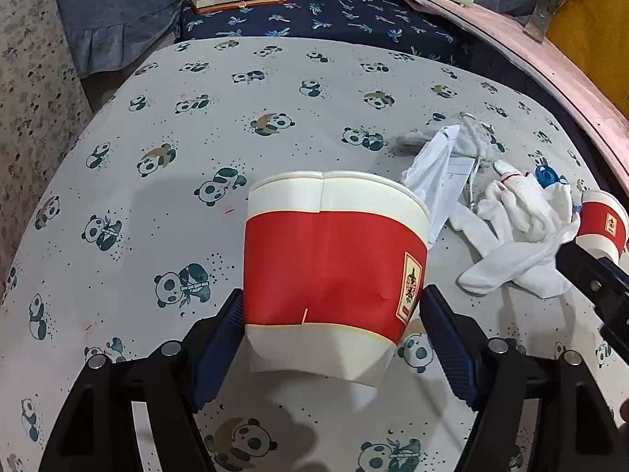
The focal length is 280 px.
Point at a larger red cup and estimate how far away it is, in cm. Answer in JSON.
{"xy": [335, 246], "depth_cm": 10.3}
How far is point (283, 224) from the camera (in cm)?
10.9
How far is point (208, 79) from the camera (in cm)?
26.4
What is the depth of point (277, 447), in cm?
10.4
